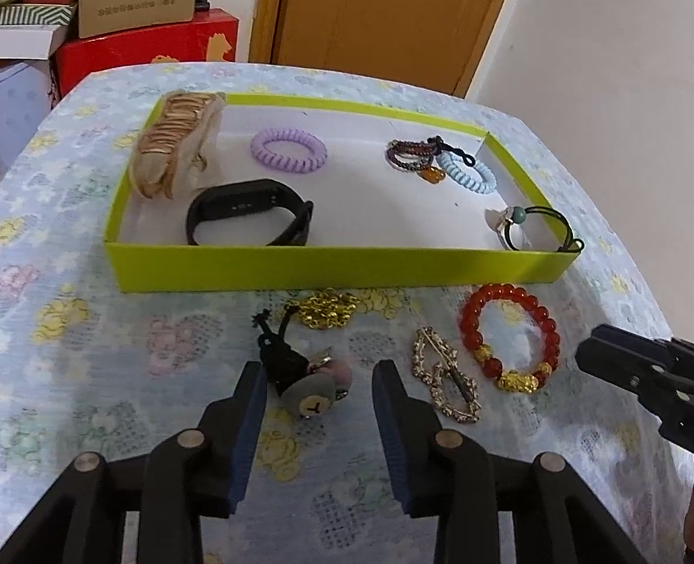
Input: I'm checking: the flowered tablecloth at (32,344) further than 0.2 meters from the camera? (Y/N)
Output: N
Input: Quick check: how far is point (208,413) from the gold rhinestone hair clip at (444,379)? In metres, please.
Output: About 0.114 meters, straight-line.
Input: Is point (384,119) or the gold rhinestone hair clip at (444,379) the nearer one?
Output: The closer one is the gold rhinestone hair clip at (444,379).
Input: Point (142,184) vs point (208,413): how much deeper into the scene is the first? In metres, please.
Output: 0.066 meters behind.
